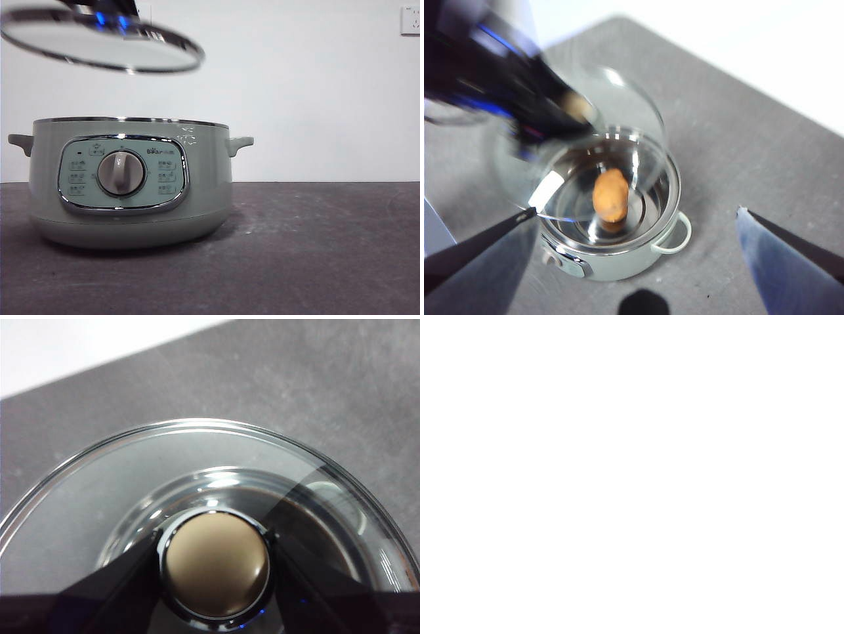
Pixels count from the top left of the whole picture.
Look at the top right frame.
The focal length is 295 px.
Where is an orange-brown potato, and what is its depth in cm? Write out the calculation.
Position in the image: (611, 194)
Edges: (610, 169), (610, 221)
Size in the image = 221 − 169 = 52 px
Real size ≈ 9.1 cm
Depth = focal length × real size ÷ size in the image = 295 × 9.1 ÷ 52 = 51.6 cm
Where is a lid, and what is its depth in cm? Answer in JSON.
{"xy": [622, 111], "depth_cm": 75.9}
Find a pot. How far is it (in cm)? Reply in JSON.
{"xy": [622, 262], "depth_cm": 42.9}
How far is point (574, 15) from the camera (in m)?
1.019
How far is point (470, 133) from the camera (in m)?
0.695
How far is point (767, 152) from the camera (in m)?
0.691
